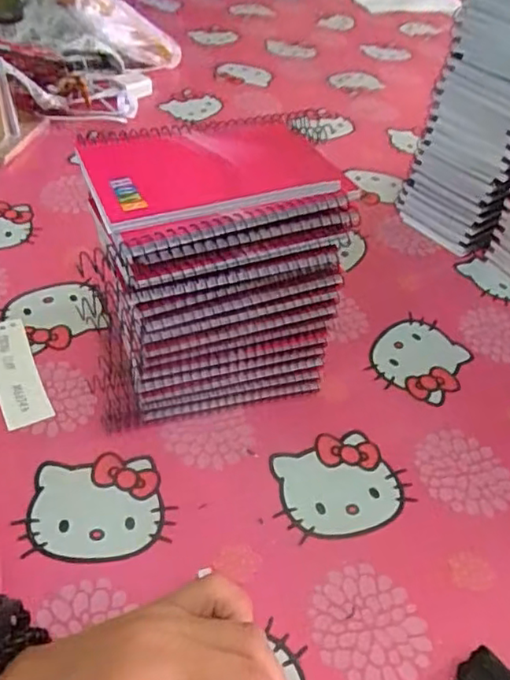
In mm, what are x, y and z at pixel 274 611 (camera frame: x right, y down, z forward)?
(11, 151, 336)

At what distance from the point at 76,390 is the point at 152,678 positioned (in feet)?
0.85

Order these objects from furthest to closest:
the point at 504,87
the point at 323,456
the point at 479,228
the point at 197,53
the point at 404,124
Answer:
the point at 197,53
the point at 404,124
the point at 479,228
the point at 504,87
the point at 323,456

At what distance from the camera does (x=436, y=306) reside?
538 millimetres

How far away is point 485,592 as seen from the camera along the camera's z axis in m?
0.36

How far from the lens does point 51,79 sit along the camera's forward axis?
0.71 meters

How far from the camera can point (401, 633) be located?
334 mm

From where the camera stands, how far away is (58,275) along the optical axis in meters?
0.52

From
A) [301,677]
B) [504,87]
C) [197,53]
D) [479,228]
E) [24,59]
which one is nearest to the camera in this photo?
[301,677]

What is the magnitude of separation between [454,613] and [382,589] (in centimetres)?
4.1

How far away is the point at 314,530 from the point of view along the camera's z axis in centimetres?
37.5

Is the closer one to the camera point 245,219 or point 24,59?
point 245,219

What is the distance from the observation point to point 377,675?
1.043ft

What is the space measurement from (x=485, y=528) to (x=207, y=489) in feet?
0.58

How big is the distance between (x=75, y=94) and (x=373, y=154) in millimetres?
363

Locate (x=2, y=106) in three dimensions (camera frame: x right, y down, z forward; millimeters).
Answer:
(-269, -248, 650)

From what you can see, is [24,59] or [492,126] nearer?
[492,126]

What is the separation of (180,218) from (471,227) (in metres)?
0.36

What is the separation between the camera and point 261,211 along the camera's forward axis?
32.8 centimetres

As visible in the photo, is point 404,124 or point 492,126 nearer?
point 492,126

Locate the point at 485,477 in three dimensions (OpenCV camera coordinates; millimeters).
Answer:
(155, 93, 413)

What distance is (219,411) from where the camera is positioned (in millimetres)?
431

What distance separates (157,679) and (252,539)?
0.16 meters
